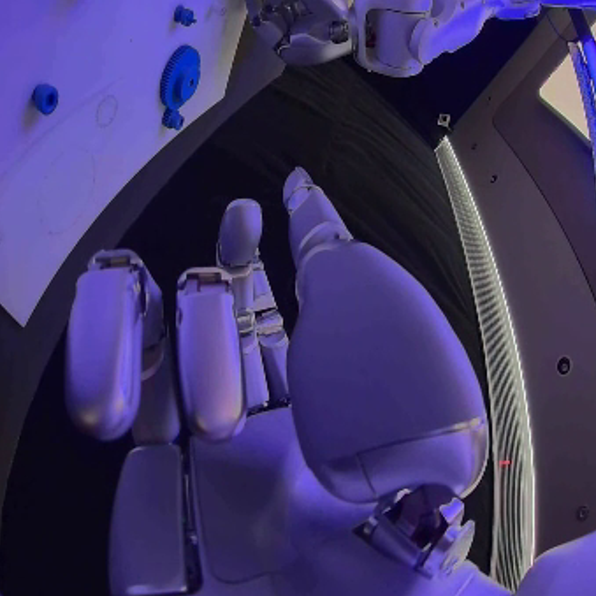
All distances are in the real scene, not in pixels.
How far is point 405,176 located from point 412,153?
515mm

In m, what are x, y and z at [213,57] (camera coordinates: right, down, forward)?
(-0.119, -0.256, 0.241)

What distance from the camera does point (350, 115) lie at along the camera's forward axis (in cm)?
161.2

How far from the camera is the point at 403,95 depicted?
226.3 centimetres

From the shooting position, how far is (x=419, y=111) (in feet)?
7.574

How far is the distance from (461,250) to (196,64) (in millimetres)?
2153

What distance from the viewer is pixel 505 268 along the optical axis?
1.275 meters

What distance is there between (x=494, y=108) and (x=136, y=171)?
306.8cm

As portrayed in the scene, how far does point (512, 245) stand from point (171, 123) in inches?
78.11

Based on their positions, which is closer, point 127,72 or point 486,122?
point 127,72

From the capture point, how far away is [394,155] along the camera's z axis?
1721 millimetres

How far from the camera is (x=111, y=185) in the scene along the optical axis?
0.631 ft

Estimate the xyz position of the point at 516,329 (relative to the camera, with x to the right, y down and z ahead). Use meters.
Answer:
(1.351, 0.198, 1.097)

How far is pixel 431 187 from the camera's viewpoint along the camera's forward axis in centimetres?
188.3

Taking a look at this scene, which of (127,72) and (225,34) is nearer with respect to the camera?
(127,72)

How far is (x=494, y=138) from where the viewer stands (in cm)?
159.2

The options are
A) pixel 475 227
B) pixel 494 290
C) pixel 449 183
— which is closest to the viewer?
pixel 494 290

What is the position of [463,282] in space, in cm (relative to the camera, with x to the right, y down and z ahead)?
(124.3, -7.1, 152.1)

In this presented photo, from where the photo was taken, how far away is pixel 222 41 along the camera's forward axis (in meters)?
0.234

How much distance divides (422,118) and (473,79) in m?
0.793

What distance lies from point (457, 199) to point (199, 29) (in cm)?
246.3

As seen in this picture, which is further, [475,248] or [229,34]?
[475,248]

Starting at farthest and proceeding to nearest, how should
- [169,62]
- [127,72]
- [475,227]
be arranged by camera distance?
[475,227], [169,62], [127,72]
